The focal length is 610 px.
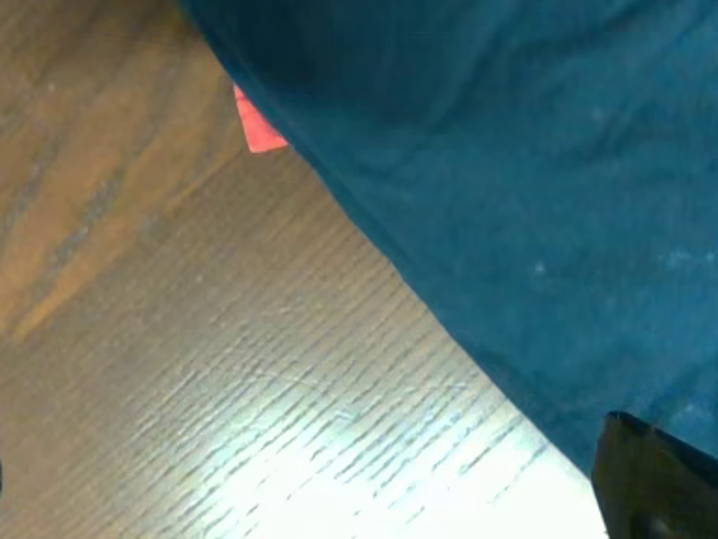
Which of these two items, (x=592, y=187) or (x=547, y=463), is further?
(x=547, y=463)

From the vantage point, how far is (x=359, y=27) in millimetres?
200

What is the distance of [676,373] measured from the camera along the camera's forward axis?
9.10 inches

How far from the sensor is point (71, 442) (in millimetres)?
220

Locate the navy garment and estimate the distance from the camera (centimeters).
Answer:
(595, 135), 21.2 centimeters

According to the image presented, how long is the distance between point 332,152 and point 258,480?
0.125 metres

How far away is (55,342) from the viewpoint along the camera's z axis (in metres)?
0.213

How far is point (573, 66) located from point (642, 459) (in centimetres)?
15.7

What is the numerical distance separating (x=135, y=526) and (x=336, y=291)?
120 mm

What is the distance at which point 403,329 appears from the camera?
0.224 m

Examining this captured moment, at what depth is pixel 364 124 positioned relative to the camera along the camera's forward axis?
0.676ft

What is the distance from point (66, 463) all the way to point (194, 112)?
0.462 ft

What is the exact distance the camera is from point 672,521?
3.17 inches

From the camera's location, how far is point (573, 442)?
0.233 metres

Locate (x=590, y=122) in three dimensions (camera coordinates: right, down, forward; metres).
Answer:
(0.077, -0.050, 0.211)

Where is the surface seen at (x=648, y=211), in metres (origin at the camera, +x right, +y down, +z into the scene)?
(0.099, -0.020, 0.219)
